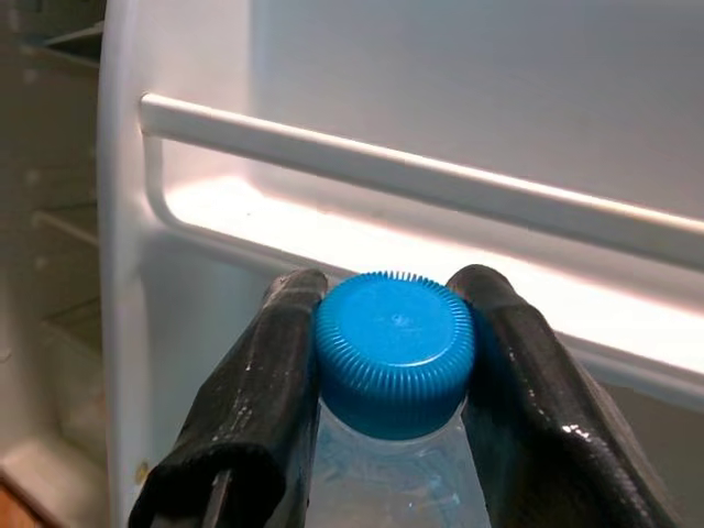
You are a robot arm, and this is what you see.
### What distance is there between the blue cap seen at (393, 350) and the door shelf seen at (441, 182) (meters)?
0.093 meters

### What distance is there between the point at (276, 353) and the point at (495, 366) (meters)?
0.033 meters

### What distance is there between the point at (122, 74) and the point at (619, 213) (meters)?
0.185 meters

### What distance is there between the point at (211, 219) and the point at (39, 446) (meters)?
0.750 meters

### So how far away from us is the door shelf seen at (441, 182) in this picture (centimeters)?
15.2 centimeters

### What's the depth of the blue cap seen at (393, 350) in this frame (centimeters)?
7.2 centimeters

